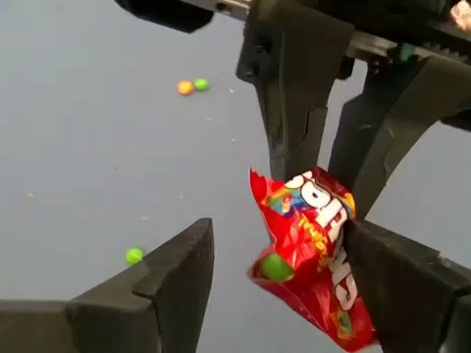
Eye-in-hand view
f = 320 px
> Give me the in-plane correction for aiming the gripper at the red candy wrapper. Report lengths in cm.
0.5 cm right; 0.2 cm down
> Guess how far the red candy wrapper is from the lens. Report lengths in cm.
around 9.3 cm
